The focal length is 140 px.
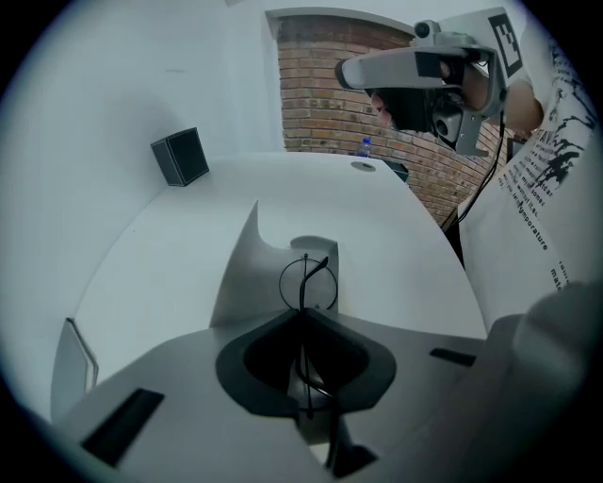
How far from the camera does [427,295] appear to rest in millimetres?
123

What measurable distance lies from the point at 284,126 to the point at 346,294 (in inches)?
41.01

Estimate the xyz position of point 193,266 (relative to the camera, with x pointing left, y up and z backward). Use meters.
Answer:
(0.132, -0.034, -0.149)

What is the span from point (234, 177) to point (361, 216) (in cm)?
28.7

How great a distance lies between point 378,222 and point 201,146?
44.1 cm

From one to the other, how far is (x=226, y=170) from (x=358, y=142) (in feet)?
2.92

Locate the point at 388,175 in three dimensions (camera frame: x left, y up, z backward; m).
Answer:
(-0.227, 0.163, -0.318)

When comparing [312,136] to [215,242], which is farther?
[312,136]

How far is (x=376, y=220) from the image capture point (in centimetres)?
20.2

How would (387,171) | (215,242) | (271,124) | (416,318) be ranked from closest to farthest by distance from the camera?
(416,318)
(215,242)
(387,171)
(271,124)

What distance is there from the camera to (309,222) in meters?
0.20

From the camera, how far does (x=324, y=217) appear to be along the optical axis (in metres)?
0.20

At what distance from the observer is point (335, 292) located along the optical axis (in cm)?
13.1

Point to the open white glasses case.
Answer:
(247, 273)

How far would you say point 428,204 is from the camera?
3.432ft

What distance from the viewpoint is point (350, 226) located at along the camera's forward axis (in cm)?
19.2

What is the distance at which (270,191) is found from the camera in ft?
0.83

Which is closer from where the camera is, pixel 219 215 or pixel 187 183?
pixel 219 215
